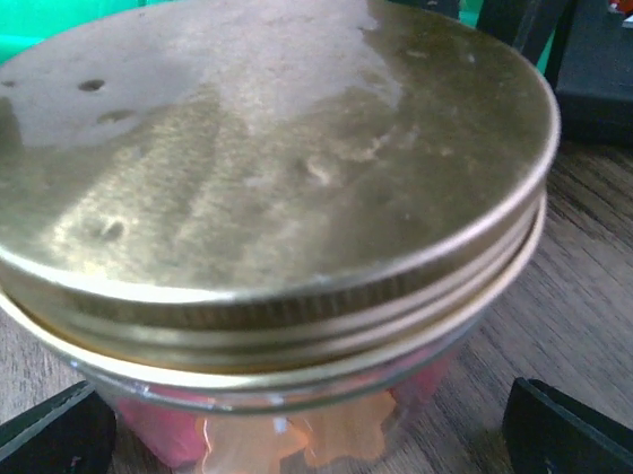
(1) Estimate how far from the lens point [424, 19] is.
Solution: Roughly 3.1 in.
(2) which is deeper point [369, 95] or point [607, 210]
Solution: point [607, 210]
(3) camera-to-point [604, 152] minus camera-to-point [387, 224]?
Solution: Roughly 4.8 in.
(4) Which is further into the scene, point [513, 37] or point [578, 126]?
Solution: Point [578, 126].
